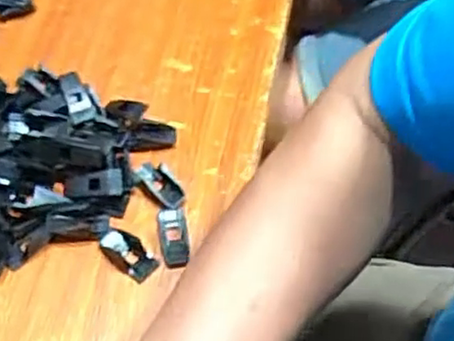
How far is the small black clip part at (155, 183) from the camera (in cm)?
44.0
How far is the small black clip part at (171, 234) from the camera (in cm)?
42.2
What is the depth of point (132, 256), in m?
0.413
